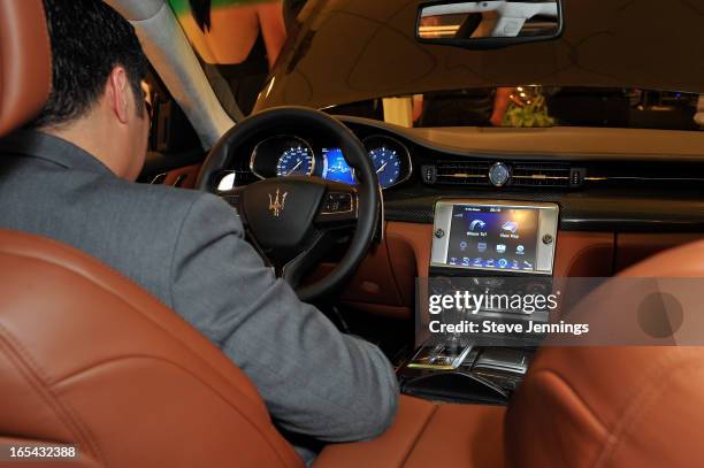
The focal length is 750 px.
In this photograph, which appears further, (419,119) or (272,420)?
(419,119)

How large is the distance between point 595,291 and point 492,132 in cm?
169

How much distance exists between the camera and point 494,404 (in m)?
1.44

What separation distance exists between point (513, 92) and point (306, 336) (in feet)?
5.46

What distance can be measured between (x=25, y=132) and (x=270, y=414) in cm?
47

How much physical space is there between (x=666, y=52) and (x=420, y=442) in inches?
65.3

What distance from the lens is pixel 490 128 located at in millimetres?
2391

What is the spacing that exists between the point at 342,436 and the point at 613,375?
1.86 ft

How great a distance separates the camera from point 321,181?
1.78 meters

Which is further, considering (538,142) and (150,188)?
(538,142)

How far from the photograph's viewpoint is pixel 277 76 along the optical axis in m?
2.61

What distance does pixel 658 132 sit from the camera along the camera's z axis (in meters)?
2.17

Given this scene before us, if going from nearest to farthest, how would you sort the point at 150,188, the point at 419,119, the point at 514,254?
1. the point at 150,188
2. the point at 514,254
3. the point at 419,119

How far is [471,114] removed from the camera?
248 cm

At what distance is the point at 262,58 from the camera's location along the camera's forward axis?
4.36 metres

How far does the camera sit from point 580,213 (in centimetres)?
209

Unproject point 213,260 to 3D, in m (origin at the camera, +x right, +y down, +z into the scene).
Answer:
(-0.16, 0.03, 0.87)

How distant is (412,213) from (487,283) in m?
0.31

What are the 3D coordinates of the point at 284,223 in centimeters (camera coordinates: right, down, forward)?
(-16, -2, 178)

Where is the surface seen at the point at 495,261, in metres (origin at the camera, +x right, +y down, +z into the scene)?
(0.40, 0.08, 2.11)

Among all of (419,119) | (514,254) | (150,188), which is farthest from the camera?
(419,119)

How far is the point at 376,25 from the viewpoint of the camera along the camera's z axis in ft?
8.32
